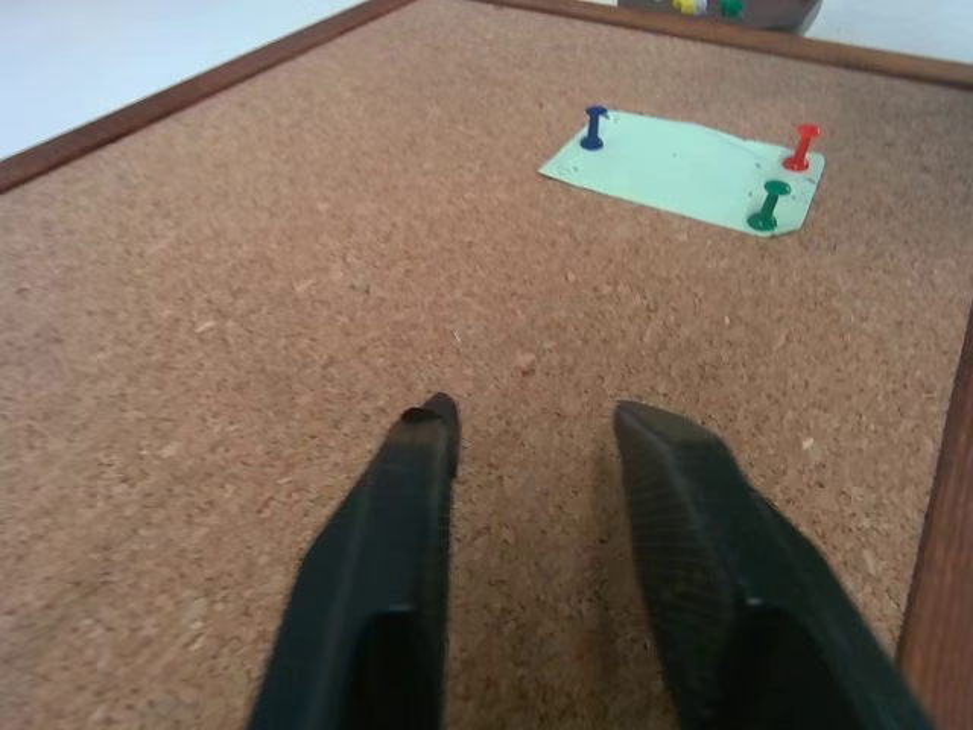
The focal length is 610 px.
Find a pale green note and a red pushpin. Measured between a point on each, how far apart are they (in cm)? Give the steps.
Pale green note: pixel (684, 168), depth ≈ 18.7 cm
Red pushpin: pixel (795, 163), depth ≈ 18.6 cm
Offset in the image plane ≈ 3.4 cm
Depth offset = 18.7 - 18.6 = 0.1 cm
Distance = sqrt(offset in the image plane^2 + depth offset^2) = sqrt(3.4^2 + 0.1^2) = 3.4 cm
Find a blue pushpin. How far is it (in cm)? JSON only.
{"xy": [593, 143], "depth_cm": 19.7}
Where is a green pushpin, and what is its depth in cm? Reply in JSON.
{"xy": [762, 221], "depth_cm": 16.7}
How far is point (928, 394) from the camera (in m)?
0.13
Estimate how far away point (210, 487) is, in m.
0.12
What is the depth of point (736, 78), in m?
0.23
